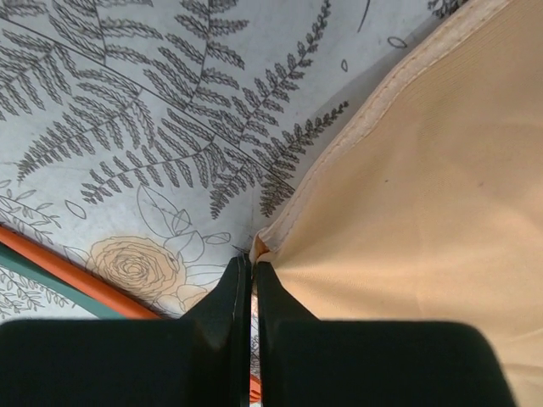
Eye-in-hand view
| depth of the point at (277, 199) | 0.132 m |
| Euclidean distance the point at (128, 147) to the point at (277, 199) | 0.053 m |
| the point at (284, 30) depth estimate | 0.097 m |
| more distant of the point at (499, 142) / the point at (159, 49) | the point at (499, 142) |
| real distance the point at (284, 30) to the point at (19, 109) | 0.081 m |
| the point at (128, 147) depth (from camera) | 0.115 m |
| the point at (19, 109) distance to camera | 0.105 m |
